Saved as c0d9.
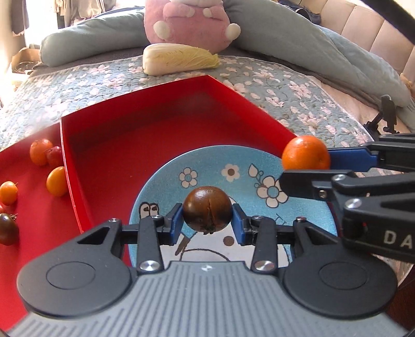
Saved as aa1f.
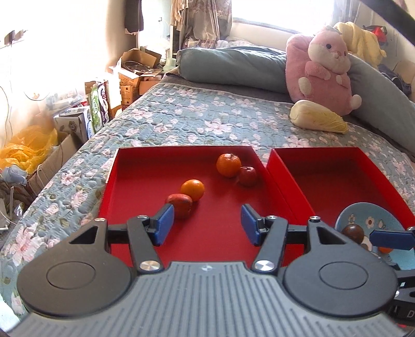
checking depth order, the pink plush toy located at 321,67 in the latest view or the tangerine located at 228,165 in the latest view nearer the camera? the tangerine
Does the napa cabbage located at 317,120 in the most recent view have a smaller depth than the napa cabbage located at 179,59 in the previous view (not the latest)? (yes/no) no
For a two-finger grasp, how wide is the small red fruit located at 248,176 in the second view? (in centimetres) 3.1 cm
